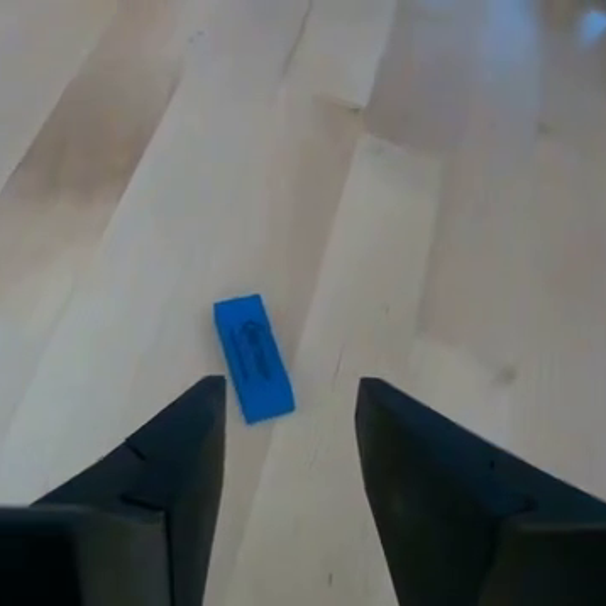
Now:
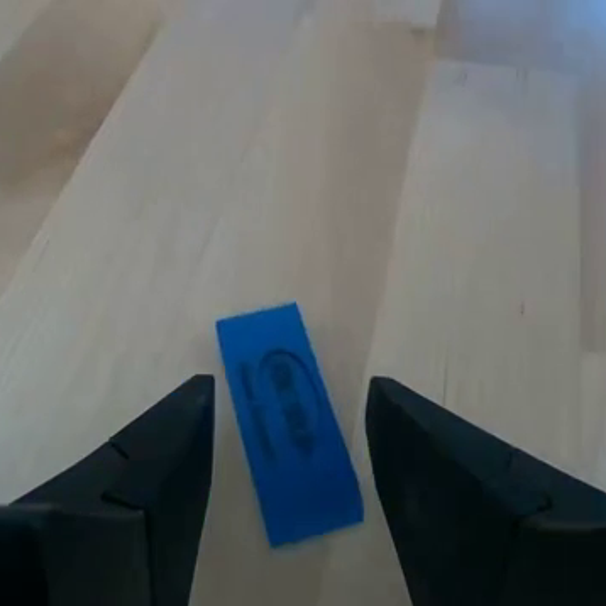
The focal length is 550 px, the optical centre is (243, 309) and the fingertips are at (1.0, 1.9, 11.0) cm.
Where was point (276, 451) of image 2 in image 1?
[249, 376]
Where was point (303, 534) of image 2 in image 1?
[263, 417]
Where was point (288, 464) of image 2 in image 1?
[256, 382]
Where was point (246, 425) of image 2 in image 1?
[232, 361]
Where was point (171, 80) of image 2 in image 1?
[189, 126]
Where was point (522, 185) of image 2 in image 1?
[403, 229]
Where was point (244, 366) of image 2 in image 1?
[231, 329]
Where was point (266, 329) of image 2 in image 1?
[243, 309]
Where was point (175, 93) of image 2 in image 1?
[192, 138]
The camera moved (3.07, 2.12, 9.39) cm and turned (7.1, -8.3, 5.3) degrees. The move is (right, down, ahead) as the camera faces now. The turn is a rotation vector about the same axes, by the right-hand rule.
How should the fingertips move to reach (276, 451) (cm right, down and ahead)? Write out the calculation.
Match in image 1: (249, 376)
Lens distortion: small
Corrected for the turn = (249, 376) rotated by (-7.1, 8.3, -5.3) degrees = (340, 443)
Disparity in x = 340 - 276 = 64 px
Pixels from centre = 340 - 243 = 97 px
Depth = (focal length · move right - pixels from centre · move ahead) / disparity = (550 · 3.07 - 97 · 9.39) / 64 = (1688.5 - 910.83) / 64 = 777.67 / 64 = 12.2 cm
Right of the camera = (x - centre x) · depth / focal length = (276 - 243) · 12.2 / 550 = 0.7 cm
Down from the camera = (y - centre y) · depth / focal length = (451 - 309) · 12.2 / 550 = 3.1 cm
Offset = (right, down, depth) - fingertips = (0.7, 3.1, 12.2) - (1.0, 1.9, 11.0) = (-0.3, 1.2, 1.2) cm
Between the fingers? maybe
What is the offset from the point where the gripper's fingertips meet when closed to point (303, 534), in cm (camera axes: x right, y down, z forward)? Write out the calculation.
Match in image 1: (263, 417)
Lens distortion: small
Corrected for the turn = (263, 417) rotated by (-7.1, 8.3, -5.3) degrees = (360, 486)
Disparity in x = 360 - 303 = 57 px
Pixels from centre = 360 - 243 = 117 px
Depth = (focal length · move right - pixels from centre · move ahead) / disparity = (550 · 3.07 - 117 · 9.39) / 57 = (1688.5 - 1098.63) / 57 = 589.87 / 57 = 10.3 cm
Right of the camera = (x - centre x) · depth / focal length = (303 - 243) · 10.3 / 550 = 1.1 cm
Down from the camera = (y - centre y) · depth / focal length = (534 - 309) · 10.3 / 550 = 4.2 cm
Offset = (right, down, depth) - fingertips = (1.1, 4.2, 10.3) - (1.0, 1.9, 11.0) = (0.1, 2.3, -0.7) cm
Between the fingers? no
